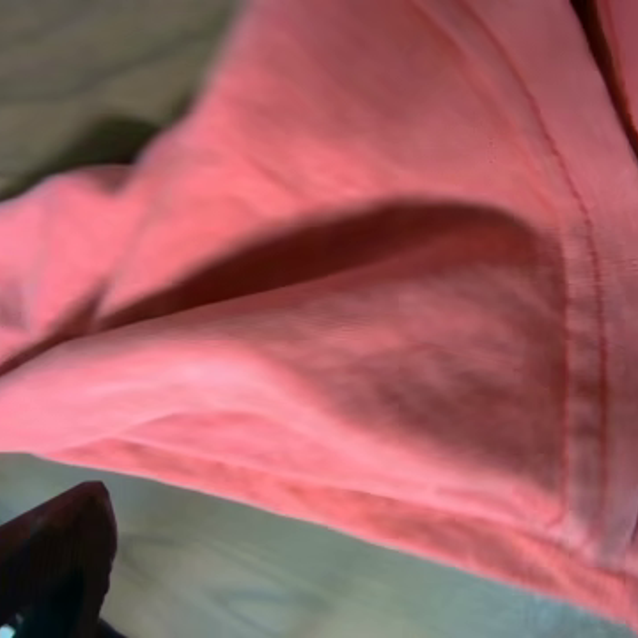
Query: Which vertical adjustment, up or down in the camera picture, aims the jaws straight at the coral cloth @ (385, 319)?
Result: up
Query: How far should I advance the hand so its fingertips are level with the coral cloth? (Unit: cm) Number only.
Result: 3.3
